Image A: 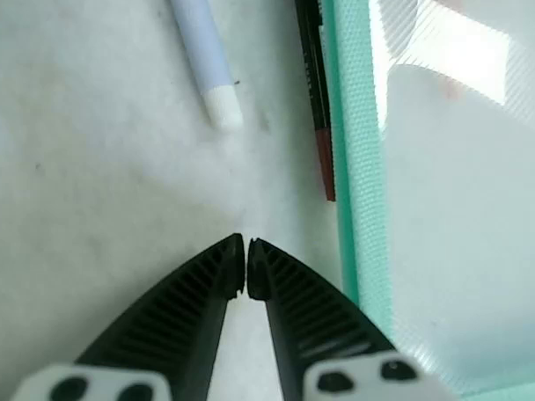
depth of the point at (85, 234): 15.1 cm
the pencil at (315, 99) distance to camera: 16.2 cm
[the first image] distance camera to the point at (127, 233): 15.3 cm
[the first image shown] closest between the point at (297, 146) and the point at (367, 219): The point at (367, 219)
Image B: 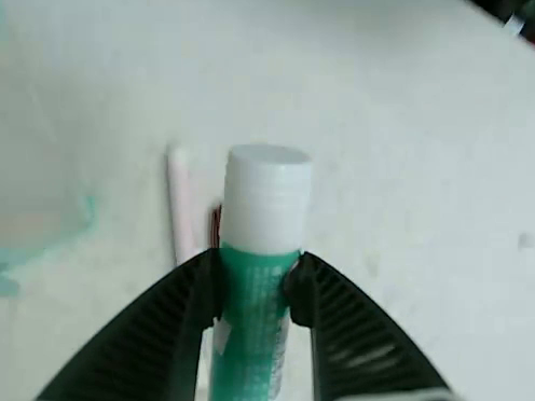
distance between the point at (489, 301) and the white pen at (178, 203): 23.4 cm
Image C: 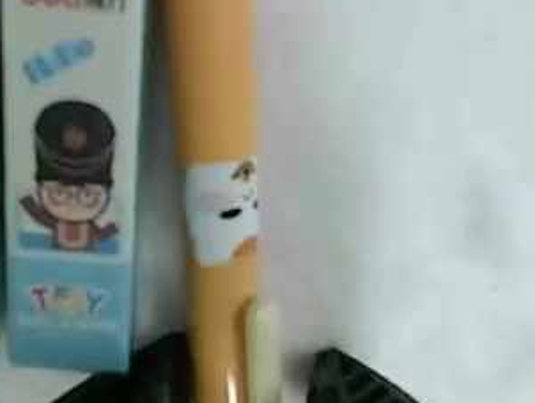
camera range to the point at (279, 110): 12.4 cm
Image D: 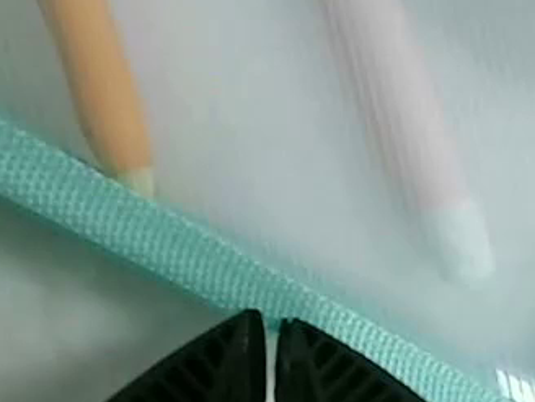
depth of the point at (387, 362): 15.3 cm
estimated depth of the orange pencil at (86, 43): 15.7 cm
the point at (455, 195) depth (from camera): 17.1 cm
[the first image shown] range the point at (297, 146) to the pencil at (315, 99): 2.1 cm
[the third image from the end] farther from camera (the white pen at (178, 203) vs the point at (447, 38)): The point at (447, 38)
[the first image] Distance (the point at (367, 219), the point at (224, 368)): 8.5 cm
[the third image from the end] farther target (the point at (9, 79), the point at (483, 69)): The point at (483, 69)
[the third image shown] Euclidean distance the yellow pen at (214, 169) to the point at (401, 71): 3.2 cm
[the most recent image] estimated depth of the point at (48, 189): 15.0 cm
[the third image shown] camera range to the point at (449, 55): 12.2 cm
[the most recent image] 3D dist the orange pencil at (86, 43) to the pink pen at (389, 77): 6.5 cm
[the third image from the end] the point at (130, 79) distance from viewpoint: 32.3 cm
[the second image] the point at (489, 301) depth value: 35.3 cm
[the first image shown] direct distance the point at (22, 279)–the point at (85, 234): 2.7 cm
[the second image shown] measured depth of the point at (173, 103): 32.6 cm
